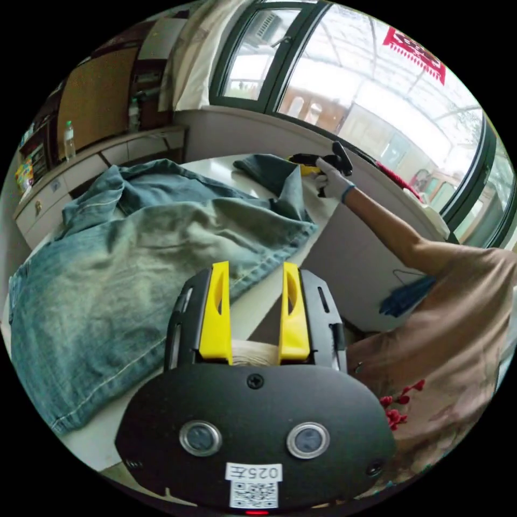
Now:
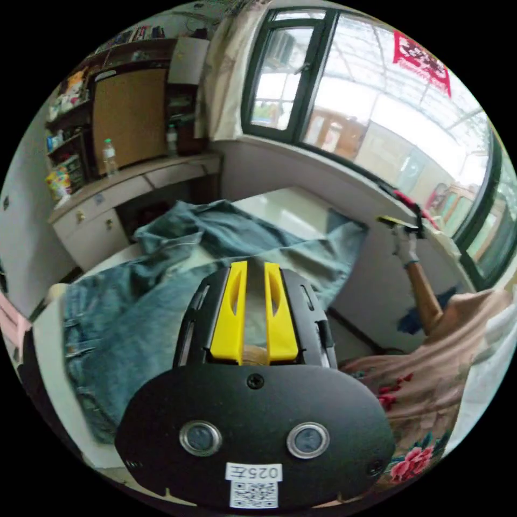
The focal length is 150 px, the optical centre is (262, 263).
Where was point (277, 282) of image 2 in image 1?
moved
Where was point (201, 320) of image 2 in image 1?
on the gripper
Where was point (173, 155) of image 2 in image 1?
[133, 130]
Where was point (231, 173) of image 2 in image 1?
[194, 146]
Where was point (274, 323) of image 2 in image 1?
moved
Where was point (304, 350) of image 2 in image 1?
on the gripper
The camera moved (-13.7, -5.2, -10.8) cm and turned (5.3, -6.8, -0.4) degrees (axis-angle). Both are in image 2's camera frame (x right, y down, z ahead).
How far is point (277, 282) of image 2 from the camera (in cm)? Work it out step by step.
Match in image 1: it moved, so can't triangulate
Depth by eye ≈ 9.8 cm
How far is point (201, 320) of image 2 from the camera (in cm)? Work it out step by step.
Match in image 1: it moves with the camera, so can't triangulate
Depth by eye ≈ 7.2 cm
